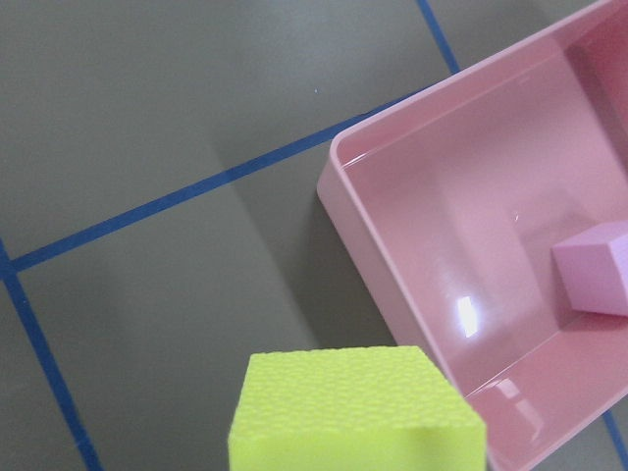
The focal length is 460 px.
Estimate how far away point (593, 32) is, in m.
0.419
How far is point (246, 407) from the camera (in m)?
0.087
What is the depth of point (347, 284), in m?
0.376
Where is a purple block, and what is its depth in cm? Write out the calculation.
Location: (592, 259)
Edges: (590, 229), (590, 310)
Span in the image = 310 - 229 = 81 px
Actual span: about 7.2 cm
Depth = focal length * actual span / span in the image = 460 * 7.2 / 81 = 40.9 cm
